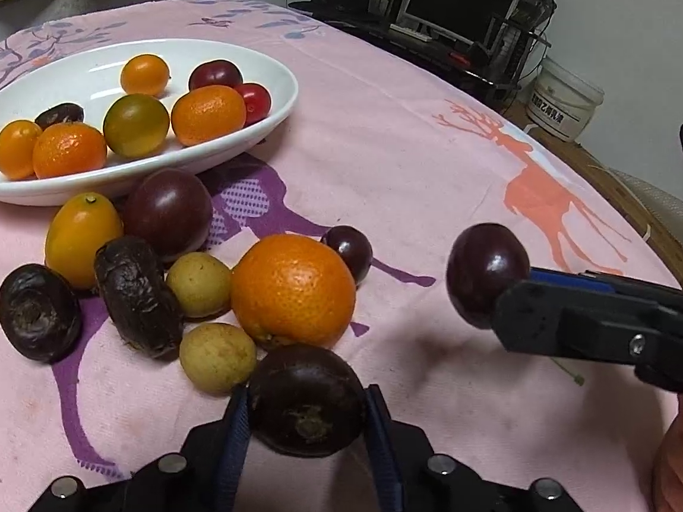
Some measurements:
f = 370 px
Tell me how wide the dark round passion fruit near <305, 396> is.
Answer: Somewhere near 3.6 centimeters.
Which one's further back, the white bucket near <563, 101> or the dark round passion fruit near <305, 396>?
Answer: The white bucket lies farther out.
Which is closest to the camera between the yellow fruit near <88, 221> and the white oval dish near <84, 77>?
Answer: The yellow fruit.
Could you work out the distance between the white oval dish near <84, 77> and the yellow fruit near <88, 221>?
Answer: About 24.7 centimeters, straight-line.
